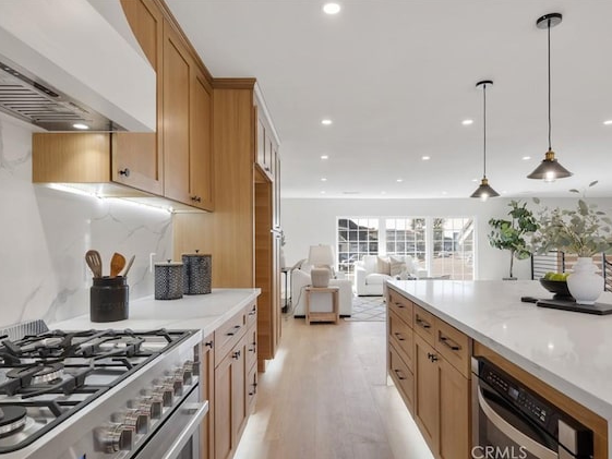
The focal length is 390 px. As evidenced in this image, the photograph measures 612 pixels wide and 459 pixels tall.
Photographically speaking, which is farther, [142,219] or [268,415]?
[268,415]

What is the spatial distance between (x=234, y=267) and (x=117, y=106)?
1.71 metres

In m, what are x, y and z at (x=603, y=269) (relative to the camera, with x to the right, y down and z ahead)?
(5.26, 0.71, 6.75)

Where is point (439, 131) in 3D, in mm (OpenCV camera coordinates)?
(1421, -1047, 4132)

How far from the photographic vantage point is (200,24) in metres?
2.13

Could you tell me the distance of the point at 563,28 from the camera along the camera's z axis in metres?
2.11

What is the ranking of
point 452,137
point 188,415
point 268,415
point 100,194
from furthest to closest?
point 452,137
point 268,415
point 100,194
point 188,415

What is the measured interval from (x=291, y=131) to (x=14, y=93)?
126 inches

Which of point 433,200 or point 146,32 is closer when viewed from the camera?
point 146,32

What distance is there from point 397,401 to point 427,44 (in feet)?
8.31

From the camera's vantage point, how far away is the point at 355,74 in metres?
2.72

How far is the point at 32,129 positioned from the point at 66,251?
0.50 meters

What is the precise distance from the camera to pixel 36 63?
2.93 ft

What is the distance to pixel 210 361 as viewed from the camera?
1625 mm

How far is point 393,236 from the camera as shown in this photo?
413 inches

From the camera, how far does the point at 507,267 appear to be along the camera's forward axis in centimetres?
1045

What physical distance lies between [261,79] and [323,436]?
8.11 ft

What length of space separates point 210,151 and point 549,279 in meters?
2.25

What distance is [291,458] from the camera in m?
2.26

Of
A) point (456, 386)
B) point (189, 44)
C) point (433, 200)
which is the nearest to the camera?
point (456, 386)

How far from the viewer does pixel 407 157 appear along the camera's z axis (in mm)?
5418

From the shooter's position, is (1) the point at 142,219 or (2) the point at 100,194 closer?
(2) the point at 100,194

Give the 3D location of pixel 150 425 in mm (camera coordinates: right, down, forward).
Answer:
(-409, 516, 1042)
